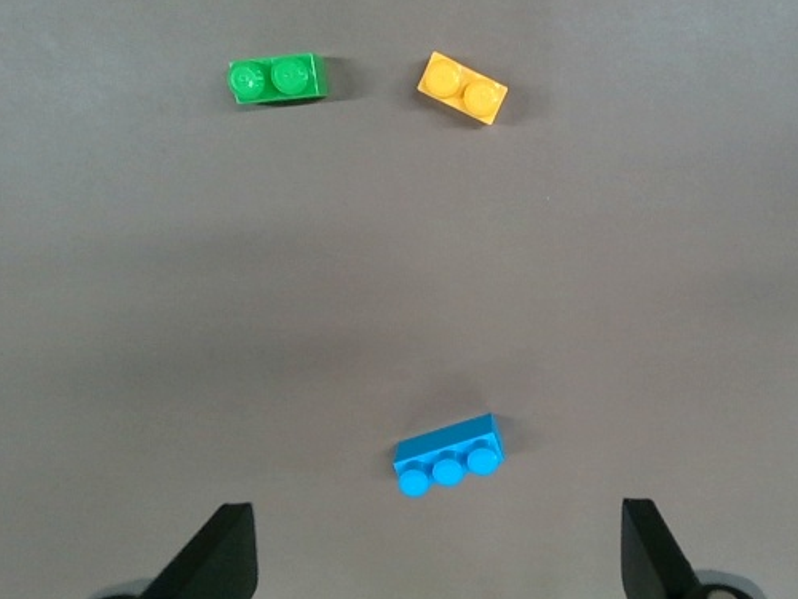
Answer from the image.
1. To grab the block at column 452, row 83 from the side while staying clear of the green brick at column 275, row 79, approach from its left or right side, camera's view?
right
2. To move the green brick at column 275, row 79 onto the spot of the block at column 452, row 83 by the shortest path, which way does it go in the image, right or left?
right
